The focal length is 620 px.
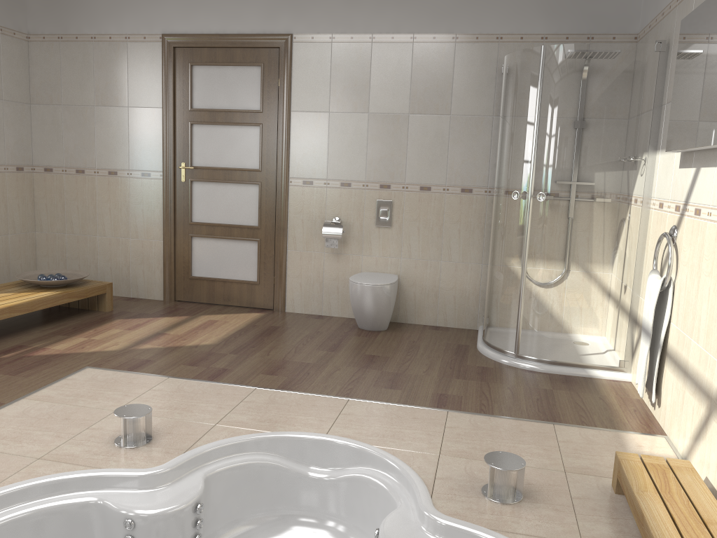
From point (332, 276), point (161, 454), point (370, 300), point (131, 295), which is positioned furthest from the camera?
point (131, 295)

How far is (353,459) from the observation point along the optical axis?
8.55ft

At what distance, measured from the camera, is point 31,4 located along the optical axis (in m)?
5.07

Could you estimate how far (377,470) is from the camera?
2526mm

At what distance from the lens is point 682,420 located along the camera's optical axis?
268 cm

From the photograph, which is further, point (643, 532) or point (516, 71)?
point (516, 71)

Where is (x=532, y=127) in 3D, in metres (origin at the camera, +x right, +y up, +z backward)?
(1.02, 0.83, -3.65)

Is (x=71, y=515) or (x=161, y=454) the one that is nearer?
(x=71, y=515)

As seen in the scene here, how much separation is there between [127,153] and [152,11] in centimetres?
112

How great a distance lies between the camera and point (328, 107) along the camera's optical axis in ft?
15.3

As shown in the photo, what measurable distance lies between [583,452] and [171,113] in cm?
391

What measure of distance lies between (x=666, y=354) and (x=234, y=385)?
2161mm

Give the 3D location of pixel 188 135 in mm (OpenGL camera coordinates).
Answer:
(-1356, 1065, -4959)

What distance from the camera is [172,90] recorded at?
16.1 feet

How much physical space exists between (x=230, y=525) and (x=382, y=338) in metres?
2.00

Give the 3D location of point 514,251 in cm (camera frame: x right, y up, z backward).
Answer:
(96, 10, -380)

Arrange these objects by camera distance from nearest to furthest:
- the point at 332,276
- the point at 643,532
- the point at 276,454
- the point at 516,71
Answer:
1. the point at 643,532
2. the point at 276,454
3. the point at 516,71
4. the point at 332,276

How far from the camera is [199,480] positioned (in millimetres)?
2383

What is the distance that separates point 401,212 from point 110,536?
307 cm

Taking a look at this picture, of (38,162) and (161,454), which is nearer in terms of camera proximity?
(161,454)

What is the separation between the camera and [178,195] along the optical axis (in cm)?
505

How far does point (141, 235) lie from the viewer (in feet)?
16.9

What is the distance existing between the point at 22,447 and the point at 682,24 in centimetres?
339
